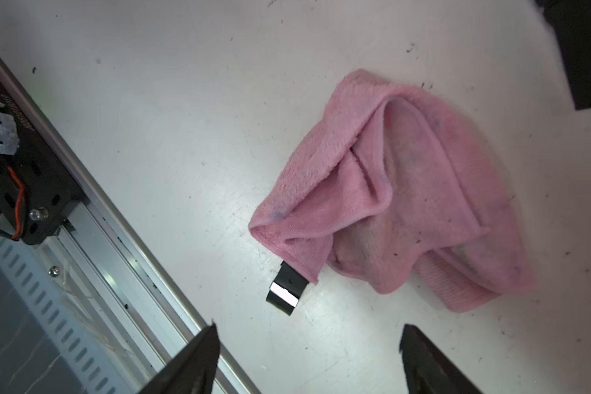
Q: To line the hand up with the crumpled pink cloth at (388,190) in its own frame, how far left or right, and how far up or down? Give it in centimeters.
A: 4.2 cm right; 3.4 cm up.
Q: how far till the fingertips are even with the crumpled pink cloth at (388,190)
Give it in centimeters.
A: Approx. 6.2 cm.
